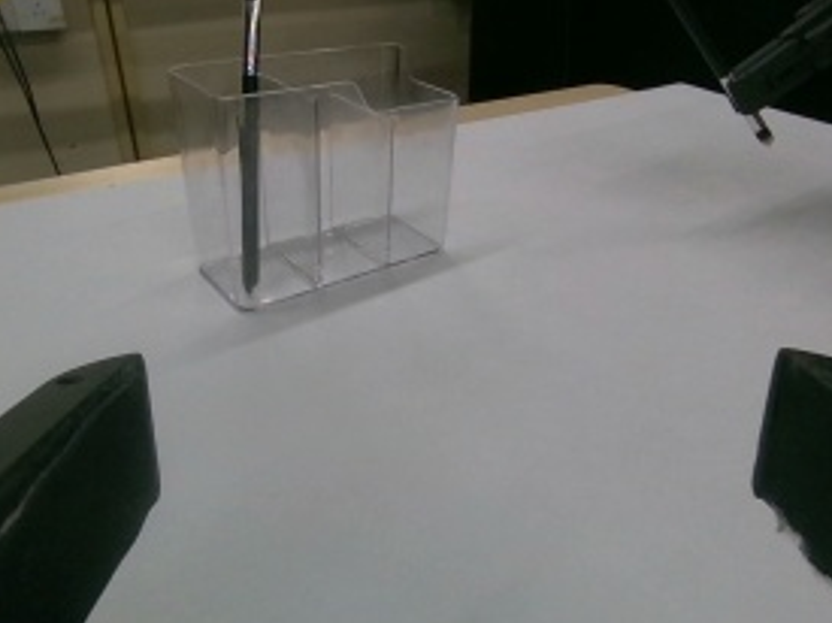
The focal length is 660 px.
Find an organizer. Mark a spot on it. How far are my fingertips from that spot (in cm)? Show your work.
Where the fingertips would meet: pixel (447, 378), depth ≈ 11.4 cm
Organizer: pixel (349, 128), depth ≈ 29.3 cm
Forward = object depth - fingertip depth = 29.3 - 11.4 = 17.9 cm
Right of the fingertips ≈ -2.8 cm
Down from the fingertips ≈ -10.0 cm
Straight-line distance = sqrt(forward^2 + right^2 + down^2) = sqrt(17.9^2 + (-2.8)^2 + (-10.0)^2) = 20.7 cm
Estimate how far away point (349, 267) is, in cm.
33.3
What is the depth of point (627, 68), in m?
1.366
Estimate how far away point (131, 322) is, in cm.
30.3
